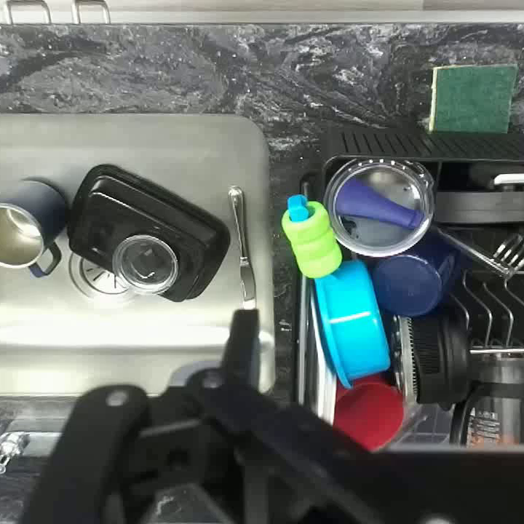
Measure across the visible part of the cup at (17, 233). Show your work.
True span ≈ 12.0 cm
Edges: (7, 267), (34, 180)
Apparent span = √((34 − 7)² + (267 − 180)²) = 91 px
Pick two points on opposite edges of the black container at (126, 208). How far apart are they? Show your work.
True span ≈ 21.5 cm
Edges: (75, 198), (217, 269)
Apparent span = √((217 − 75)² + (269 − 198)²) = 159 px
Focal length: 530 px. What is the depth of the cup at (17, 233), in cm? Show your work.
Depth = focal length × true span / apparent span = 530 × 12.0 / 91 = 69.9 cm
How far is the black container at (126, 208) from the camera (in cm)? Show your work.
Depth = focal length × true span / apparent span = 530 × 21.5 / 159 = 71.7 cm
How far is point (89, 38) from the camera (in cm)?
52.8
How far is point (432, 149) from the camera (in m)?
0.451
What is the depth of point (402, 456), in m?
0.089
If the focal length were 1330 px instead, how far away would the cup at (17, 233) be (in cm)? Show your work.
Depth = focal length × true span / apparent span = 1330 × 12.0 / 91 = 175.4 cm
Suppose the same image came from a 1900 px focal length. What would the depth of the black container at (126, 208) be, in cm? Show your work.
Depth = focal length × true span / apparent span = 1900 × 21.5 / 159 = 256.9 cm
